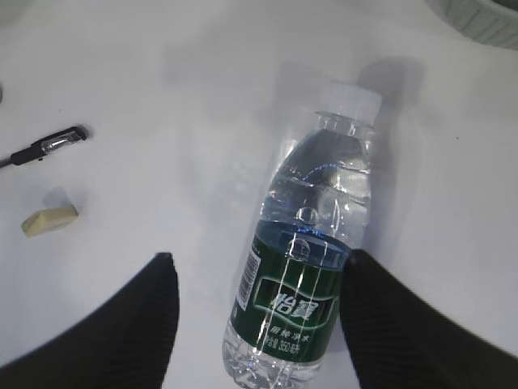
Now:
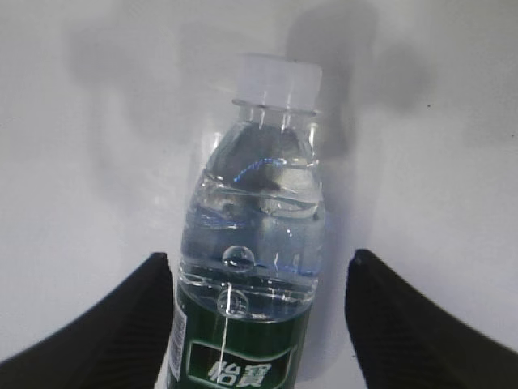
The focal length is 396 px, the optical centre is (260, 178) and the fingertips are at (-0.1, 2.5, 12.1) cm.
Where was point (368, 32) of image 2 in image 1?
[418, 80]
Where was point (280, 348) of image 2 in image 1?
[326, 293]
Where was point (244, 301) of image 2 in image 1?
[307, 249]
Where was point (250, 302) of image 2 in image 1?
[311, 250]
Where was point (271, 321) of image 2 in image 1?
[324, 268]
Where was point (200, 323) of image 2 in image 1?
[271, 264]
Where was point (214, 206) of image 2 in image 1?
[293, 180]
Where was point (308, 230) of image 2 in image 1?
[357, 212]
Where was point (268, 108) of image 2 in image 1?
[341, 117]
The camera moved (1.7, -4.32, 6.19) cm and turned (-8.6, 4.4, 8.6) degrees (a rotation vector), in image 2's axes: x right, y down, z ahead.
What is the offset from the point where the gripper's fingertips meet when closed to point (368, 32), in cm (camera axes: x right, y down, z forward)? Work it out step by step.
In image 1: (418, 80)
Lens distortion: small
Without the rotation = (418, 80) rotated by (8.6, -4.4, -8.6) degrees = (370, -4)
Disparity in y = -4 - 32 = -36 px
Pixels from centre = -4 - 178 = -182 px
Depth = (focal length × move down - pixels from centre × move ahead) / disparity = (396 × (-4.32) - (-182) × 6.19) / (-36) = (-1710.72 - (-1126.58)) / (-36) = -584.14 / (-36) = 16.2 cm
Right of the camera = (x - centre x) × depth / focal length = (368 - 260) × 16.2 / 396 = 4.4 cm
Down from the camera = (y - centre y) × depth / focal length = (32 - 178) × 16.2 / 396 = -6.0 cm
Offset = (right, down, depth) - fingertips = (4.4, -6.0, 16.2) - (-0.1, 2.5, 12.1) = (4.5, -8.5, 4.1) cm
Is that point where the fingertips would close? no
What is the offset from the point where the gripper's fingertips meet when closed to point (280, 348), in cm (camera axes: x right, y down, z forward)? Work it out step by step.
In image 1: (326, 293)
Lens distortion: small
Without the rotation = (326, 293) rotated by (8.6, -4.4, -8.6) degrees = (305, 222)
Disparity in y = 222 - 348 = -126 px
Pixels from centre = 222 - 178 = 44 px
Depth = (focal length × move down - pixels from centre × move ahead) / disparity = (396 × (-4.32) - 44 × 6.19) / (-126) = (-1710.72 - 272.36) / (-126) = -1983.08 / (-126) = 15.7 cm
Right of the camera = (x - centre x) × depth / focal length = (280 - 260) × 15.7 / 396 = 0.8 cm
Down from the camera = (y - centre y) × depth / focal length = (348 - 178) × 15.7 / 396 = 6.7 cm
Offset = (right, down, depth) - fingertips = (0.8, 6.7, 15.7) - (-0.1, 2.5, 12.1) = (0.9, 4.2, 3.6) cm
Is that point where the fingertips would close? no
